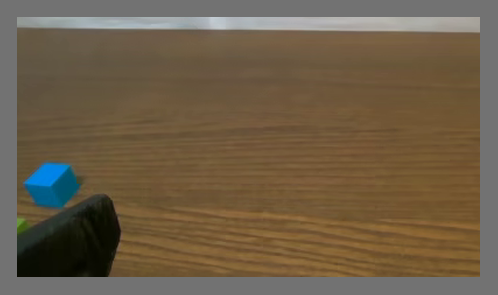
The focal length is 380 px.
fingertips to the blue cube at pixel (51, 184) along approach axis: 6.7 in
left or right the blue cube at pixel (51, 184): left
